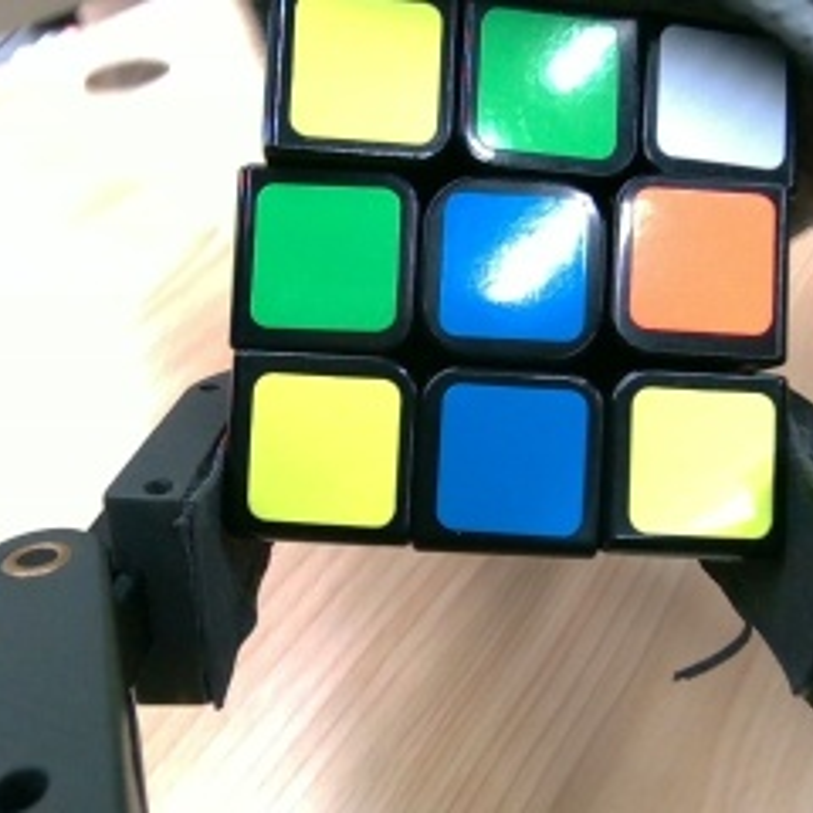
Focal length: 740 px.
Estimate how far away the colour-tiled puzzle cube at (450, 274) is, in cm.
7.9
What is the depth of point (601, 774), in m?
0.145
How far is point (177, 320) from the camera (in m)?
0.254
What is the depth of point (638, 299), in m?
0.078
